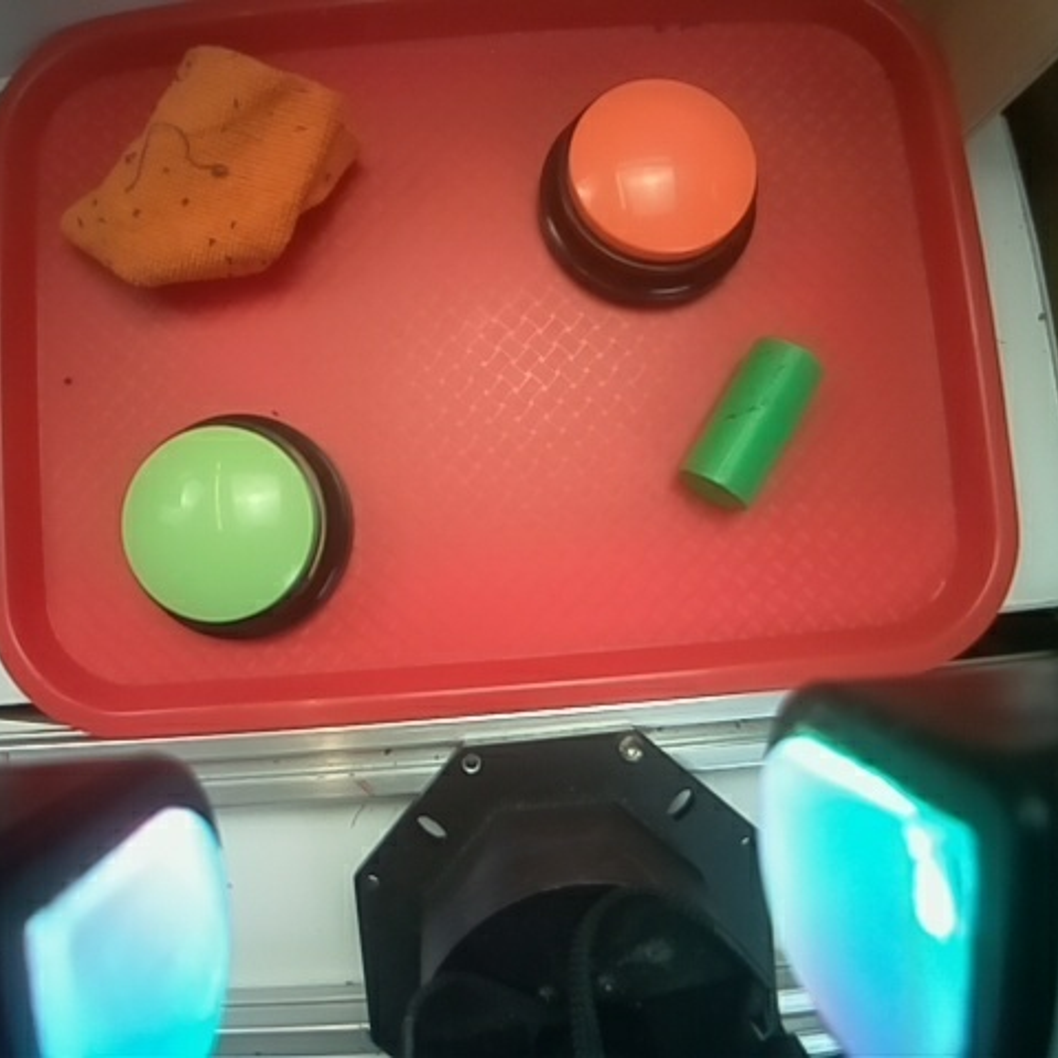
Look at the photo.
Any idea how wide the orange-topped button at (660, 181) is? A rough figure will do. 7 cm
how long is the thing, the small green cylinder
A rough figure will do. 7 cm
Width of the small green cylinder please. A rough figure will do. 3 cm
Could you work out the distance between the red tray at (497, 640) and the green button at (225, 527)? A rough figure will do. 11 cm
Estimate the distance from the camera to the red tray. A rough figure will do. 29 cm
